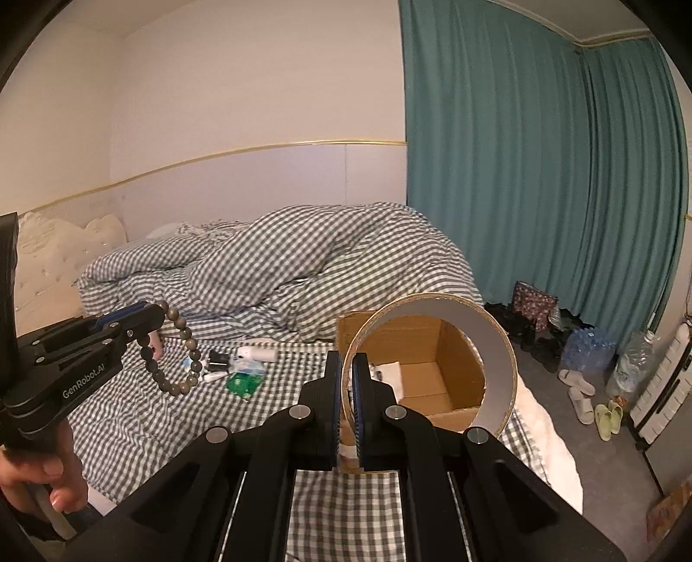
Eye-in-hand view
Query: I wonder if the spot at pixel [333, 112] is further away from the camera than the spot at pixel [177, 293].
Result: Yes
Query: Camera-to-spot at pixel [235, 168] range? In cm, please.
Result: Approximately 132.3 centimetres
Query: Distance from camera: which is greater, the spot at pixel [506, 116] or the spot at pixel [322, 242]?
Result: The spot at pixel [506, 116]
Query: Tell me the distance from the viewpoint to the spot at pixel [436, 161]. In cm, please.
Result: Approximately 134.5 centimetres
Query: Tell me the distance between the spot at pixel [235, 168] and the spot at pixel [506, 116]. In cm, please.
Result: Approximately 169.2 centimetres
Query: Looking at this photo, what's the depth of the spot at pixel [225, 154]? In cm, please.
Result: Approximately 128.5 centimetres
